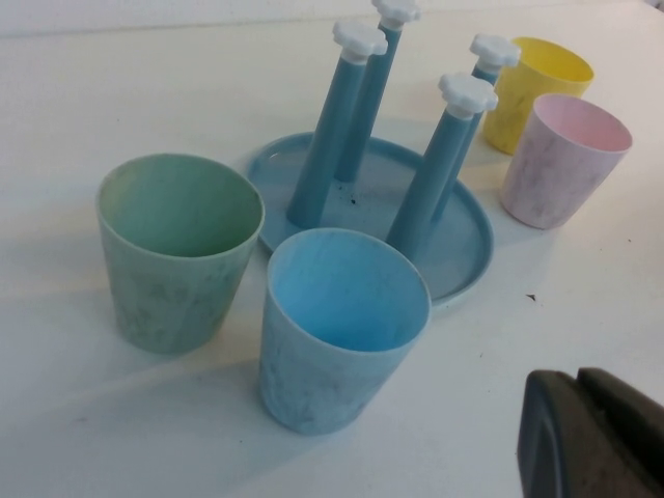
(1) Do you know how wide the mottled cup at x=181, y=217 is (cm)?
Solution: I'd estimate 7.1 cm.
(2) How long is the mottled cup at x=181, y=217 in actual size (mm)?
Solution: It comes to about 103 mm.
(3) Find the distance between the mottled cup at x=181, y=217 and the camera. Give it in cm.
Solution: 35.4 cm from the camera.
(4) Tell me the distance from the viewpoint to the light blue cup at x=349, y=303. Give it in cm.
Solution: 33.7 cm.
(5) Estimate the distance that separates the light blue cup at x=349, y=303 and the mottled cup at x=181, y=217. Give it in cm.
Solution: Roughly 10.7 cm.
